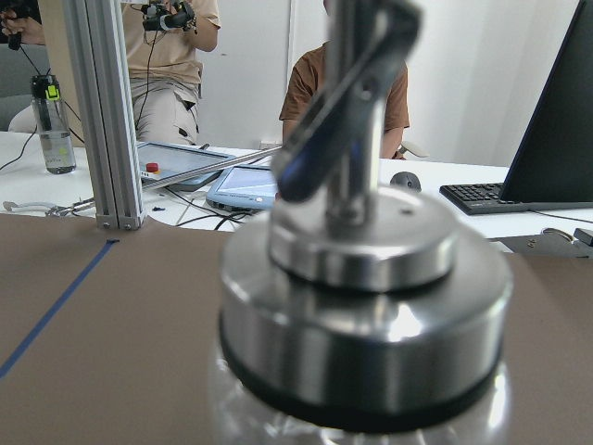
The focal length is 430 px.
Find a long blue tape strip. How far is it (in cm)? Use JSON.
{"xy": [56, 306], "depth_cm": 49.1}
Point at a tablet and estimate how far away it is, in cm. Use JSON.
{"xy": [244, 187], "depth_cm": 99.0}
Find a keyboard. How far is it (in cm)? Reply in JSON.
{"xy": [474, 198], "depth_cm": 103.0}
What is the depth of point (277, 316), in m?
0.165
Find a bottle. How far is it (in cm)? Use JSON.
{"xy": [52, 127], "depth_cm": 103.8}
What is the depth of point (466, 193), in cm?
106.2
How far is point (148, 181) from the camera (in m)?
0.981
